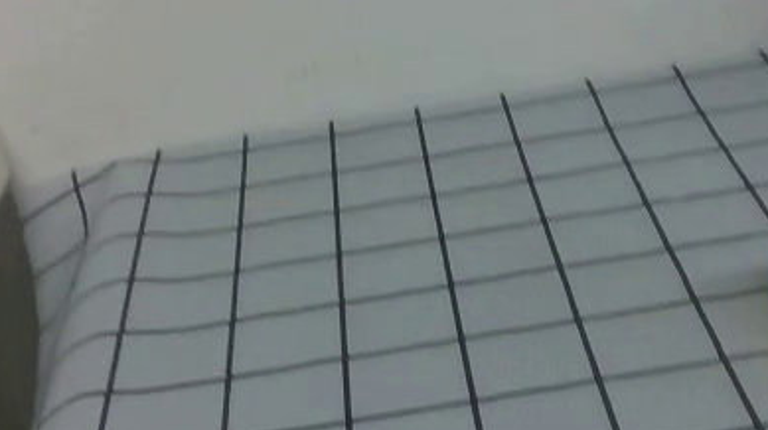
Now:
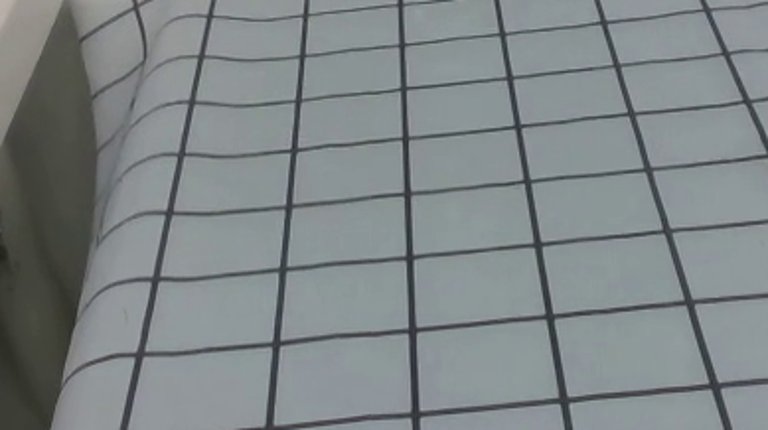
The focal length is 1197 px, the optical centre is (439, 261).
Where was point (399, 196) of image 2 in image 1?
[337, 360]
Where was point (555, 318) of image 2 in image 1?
out of view
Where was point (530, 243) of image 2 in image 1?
[465, 400]
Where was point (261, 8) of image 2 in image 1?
[199, 183]
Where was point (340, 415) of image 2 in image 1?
out of view
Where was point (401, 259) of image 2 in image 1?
[340, 424]
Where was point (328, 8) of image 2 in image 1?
[265, 180]
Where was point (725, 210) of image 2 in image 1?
[653, 355]
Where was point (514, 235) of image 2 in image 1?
[450, 393]
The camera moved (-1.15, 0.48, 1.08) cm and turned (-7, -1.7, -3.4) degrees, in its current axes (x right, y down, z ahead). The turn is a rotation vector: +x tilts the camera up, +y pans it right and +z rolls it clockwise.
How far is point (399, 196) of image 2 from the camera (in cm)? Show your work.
In image 1: (337, 360)
Lens distortion: small
Corrected for the turn = (337, 360) rotated by (7, 1.7, 3.4) degrees = (372, 208)
Shift in x = 372 − 399 = -27 px
Pixels from centre = 372 − 439 = -67 px
Depth = (focal length × move right − pixels from centre × move ahead) ÷ shift = (1197 × (-1.15) − (-67) × 1.08) ÷ (-27) = (-1376.55 − (-72.36)) ÷ (-27) = -1304.19 ÷ (-27) = 48.3 cm
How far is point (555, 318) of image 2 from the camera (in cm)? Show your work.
In image 1: out of view, so can't triangulate
Estimated depth ≈ 42.2 cm
